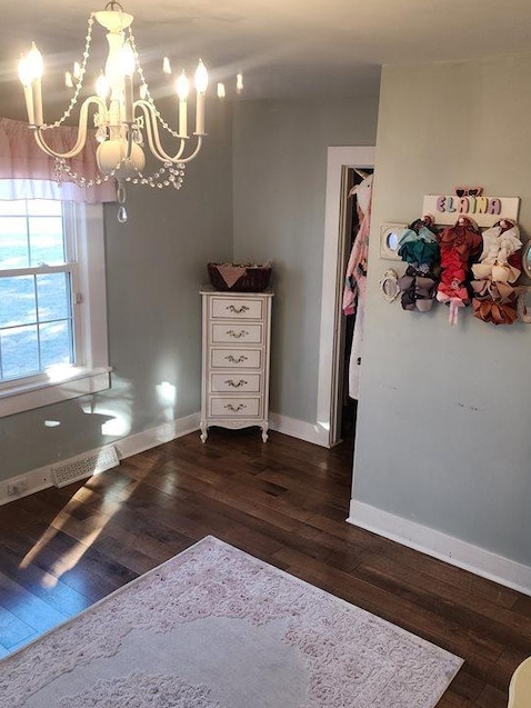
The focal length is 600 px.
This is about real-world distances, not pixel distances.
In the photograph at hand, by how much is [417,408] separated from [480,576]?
2.88ft

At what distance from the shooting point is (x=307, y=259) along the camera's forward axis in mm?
4310

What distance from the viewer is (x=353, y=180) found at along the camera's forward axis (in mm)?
4062

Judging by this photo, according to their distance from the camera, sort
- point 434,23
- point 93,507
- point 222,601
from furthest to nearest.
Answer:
1. point 93,507
2. point 222,601
3. point 434,23

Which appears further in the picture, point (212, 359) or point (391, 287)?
point (212, 359)

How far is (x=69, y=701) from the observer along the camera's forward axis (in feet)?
7.35

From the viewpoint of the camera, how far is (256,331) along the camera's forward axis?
4.37 metres

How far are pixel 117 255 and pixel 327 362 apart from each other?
163 centimetres

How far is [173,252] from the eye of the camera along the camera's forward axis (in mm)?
4265

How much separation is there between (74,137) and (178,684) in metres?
2.86

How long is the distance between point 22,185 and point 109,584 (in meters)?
2.09

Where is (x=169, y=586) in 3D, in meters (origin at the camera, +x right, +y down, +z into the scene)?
(-0.45, 1.09, 2.88)

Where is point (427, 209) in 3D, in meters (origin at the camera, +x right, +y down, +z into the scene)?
(0.79, -0.70, 2.86)

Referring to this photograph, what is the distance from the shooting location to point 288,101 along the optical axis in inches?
163

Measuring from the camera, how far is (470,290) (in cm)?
272

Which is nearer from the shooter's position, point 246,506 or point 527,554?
point 527,554

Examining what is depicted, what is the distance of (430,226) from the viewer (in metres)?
2.81

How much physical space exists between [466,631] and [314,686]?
738mm

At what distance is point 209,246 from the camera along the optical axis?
178 inches

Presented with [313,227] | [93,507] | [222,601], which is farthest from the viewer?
[313,227]

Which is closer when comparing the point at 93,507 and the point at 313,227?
the point at 93,507

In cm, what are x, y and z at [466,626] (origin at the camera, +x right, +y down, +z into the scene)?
(88, 119, 262)

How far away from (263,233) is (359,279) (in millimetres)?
938
